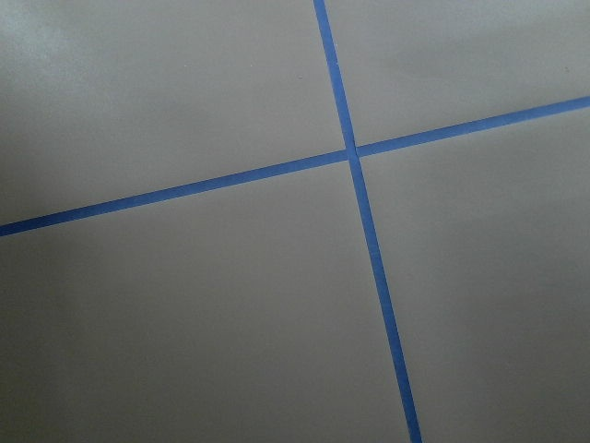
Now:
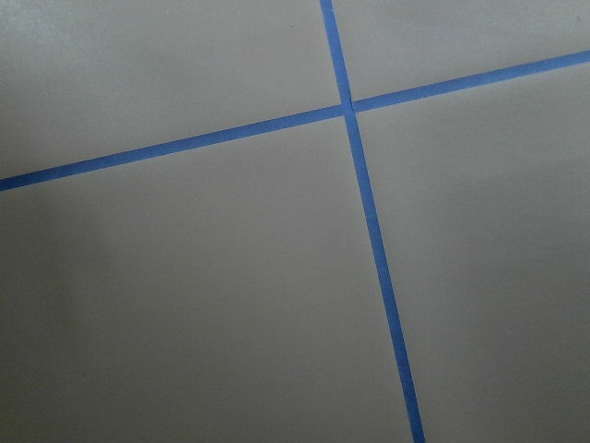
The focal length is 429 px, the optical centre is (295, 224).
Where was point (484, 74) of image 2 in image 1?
[479, 121]
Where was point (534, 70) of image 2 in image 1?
[526, 117]
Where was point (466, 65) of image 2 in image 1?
[462, 112]
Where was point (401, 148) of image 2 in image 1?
[402, 190]
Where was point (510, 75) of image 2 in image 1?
[504, 121]
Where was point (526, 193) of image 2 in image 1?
[522, 232]
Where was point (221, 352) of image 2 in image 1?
[232, 384]
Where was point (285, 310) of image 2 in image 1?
[293, 344]
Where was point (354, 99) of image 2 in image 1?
[358, 144]
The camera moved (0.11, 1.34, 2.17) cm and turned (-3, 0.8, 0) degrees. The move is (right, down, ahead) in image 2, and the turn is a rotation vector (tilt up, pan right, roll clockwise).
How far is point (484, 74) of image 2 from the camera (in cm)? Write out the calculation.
Match in image 1: (479, 121)
Lens distortion: small
Corrected for the turn = (479, 121) rotated by (3, -0.8, 0) degrees = (474, 98)
Disparity in y = 98 - 74 = 24 px
Pixels from centre = 98 - 224 = -126 px
Depth = (focal length * move down - pixels from centre * move ahead) / disparity = (429 * 1.34 - (-126) * 2.17) / 24 = (574.86 - (-273.42)) / 24 = 848.28 / 24 = 35.3 cm
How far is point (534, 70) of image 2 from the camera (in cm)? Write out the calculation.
Match in image 1: (526, 117)
Lens distortion: small
Corrected for the turn = (526, 117) rotated by (3, -0.8, 0) degrees = (522, 94)
Disparity in y = 94 - 70 = 24 px
Pixels from centre = 94 - 224 = -130 px
Depth = (focal length * move down - pixels from centre * move ahead) / disparity = (429 * 1.34 - (-130) * 2.17) / 24 = (574.86 - (-282.1)) / 24 = 856.96 / 24 = 35.7 cm
